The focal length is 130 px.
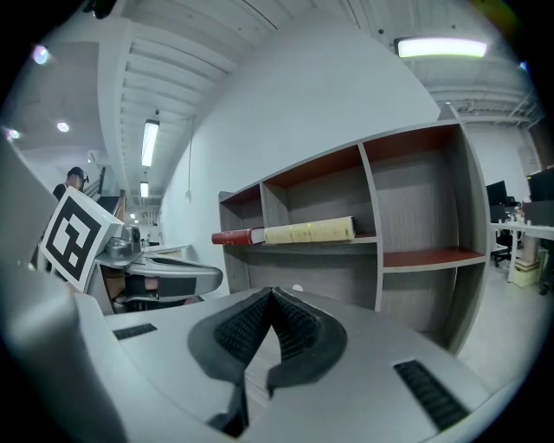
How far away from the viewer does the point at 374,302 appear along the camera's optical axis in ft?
1.06

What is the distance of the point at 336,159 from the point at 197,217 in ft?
4.17

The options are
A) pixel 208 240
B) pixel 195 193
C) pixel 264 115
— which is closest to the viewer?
pixel 264 115

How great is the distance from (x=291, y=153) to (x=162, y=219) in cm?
400.0

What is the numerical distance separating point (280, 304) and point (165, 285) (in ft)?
0.32

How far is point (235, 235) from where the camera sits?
0.43 meters

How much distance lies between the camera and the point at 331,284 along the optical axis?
0.42m

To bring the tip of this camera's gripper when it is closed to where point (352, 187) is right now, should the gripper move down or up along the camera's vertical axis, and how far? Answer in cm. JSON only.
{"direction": "up", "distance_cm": 16.1}

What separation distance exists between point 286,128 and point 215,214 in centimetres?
74.3

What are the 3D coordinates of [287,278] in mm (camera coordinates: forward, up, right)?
(532, -239, 46)

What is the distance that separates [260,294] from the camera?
9.6 cm

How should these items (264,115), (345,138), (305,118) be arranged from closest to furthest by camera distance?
1. (345,138)
2. (305,118)
3. (264,115)

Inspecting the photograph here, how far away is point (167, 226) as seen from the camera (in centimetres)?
242.0

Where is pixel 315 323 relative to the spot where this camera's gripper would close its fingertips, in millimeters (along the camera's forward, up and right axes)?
(-47, -2, 28)

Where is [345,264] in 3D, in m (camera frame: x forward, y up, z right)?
(0.387, -0.137, 0.225)

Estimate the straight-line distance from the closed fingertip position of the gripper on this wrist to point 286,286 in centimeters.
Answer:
49.0

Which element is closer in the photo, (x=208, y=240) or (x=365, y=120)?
(x=365, y=120)

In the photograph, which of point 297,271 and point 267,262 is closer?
point 297,271

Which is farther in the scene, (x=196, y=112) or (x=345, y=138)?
(x=196, y=112)

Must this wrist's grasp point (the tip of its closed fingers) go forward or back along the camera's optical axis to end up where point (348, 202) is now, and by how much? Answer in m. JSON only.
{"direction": "forward", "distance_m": 0.267}

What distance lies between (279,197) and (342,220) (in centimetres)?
28.5

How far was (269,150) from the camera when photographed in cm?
57.5

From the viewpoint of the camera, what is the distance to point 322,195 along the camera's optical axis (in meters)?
0.43

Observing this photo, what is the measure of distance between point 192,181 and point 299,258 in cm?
139.7

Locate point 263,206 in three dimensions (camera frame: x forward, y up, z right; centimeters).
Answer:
(42.3, 5.2, -4.4)

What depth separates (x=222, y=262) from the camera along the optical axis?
0.89 meters

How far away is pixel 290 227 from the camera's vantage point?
308 mm
